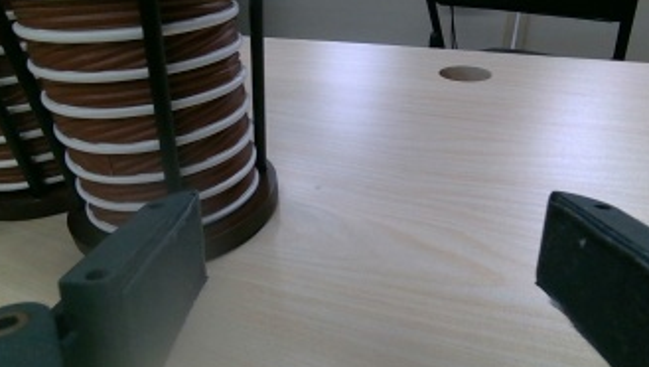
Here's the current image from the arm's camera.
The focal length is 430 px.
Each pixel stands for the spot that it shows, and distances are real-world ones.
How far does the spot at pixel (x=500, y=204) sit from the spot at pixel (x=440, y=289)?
74 mm
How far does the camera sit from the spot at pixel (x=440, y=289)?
176 mm
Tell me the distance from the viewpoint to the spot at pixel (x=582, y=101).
340 mm
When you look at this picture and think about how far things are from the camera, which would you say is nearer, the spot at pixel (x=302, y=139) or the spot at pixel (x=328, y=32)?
the spot at pixel (x=302, y=139)
